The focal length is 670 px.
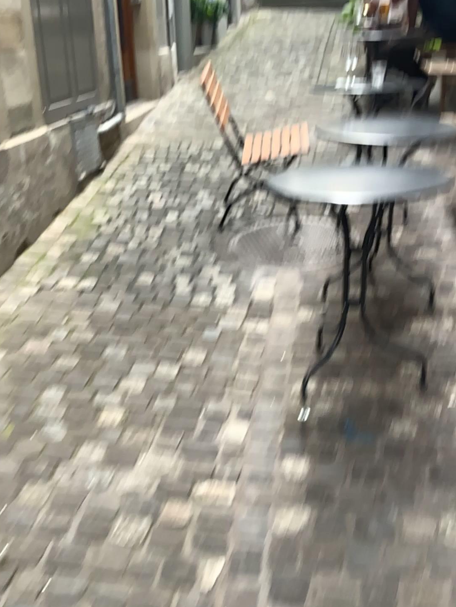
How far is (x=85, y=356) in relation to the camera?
273 cm

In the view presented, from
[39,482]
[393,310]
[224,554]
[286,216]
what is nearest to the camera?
[224,554]

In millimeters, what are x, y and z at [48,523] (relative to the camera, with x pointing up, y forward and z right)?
(-632, 1929, -516)

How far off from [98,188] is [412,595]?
3598 mm

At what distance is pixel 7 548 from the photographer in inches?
72.4

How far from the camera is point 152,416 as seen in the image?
94.4 inches

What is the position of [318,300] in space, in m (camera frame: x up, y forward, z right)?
(0.01, 3.21, 0.43)

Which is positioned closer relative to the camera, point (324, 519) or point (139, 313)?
point (324, 519)

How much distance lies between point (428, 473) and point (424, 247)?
5.82 ft

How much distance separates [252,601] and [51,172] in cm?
302

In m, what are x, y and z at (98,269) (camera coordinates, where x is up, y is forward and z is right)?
(0.18, 3.48, -0.67)

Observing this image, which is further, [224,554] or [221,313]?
[221,313]

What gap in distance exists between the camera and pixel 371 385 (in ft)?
8.26

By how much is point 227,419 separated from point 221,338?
0.57 meters

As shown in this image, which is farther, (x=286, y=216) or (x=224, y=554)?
(x=286, y=216)

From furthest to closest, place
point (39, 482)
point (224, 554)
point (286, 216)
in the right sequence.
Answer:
point (286, 216), point (39, 482), point (224, 554)

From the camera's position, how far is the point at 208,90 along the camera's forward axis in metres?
3.66

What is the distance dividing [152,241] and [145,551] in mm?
2244

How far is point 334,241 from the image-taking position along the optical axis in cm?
393

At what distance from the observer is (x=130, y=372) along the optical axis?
264cm

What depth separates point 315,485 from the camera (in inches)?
81.5

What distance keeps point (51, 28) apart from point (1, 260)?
1580mm

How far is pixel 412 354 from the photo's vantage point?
2682 mm
